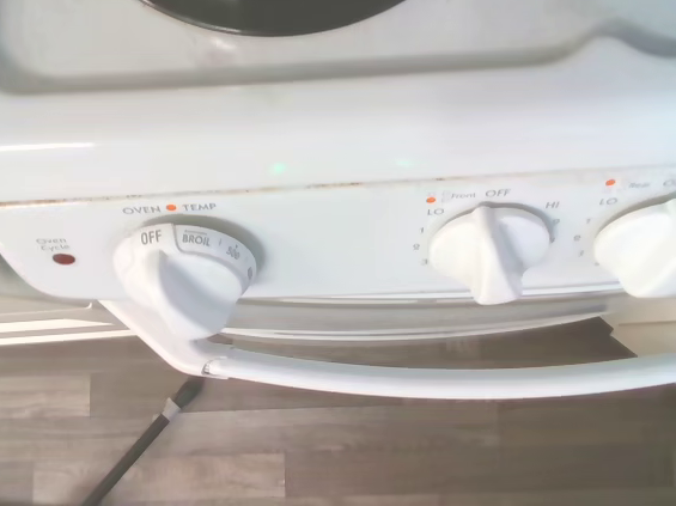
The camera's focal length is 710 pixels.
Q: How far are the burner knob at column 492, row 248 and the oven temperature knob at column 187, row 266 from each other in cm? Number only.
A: 12.3
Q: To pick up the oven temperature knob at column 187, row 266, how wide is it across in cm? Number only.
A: 5.4
